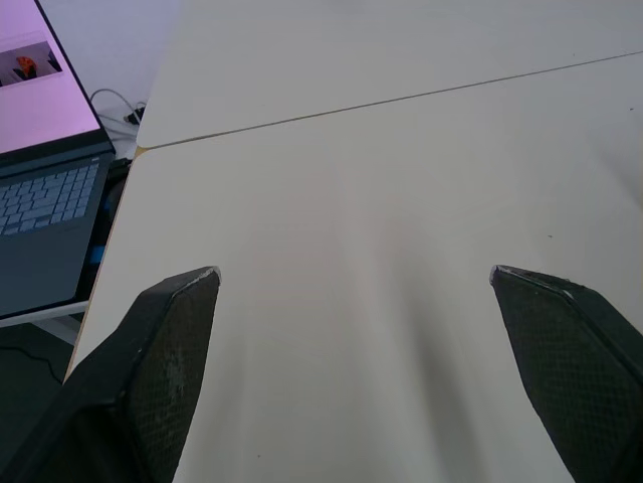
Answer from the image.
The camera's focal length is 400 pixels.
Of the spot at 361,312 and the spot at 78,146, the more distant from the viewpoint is the spot at 78,146.
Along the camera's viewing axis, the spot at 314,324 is 188 mm out.
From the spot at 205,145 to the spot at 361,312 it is 186 mm.
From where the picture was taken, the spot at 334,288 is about 199 mm away.
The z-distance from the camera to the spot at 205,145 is 297 mm.
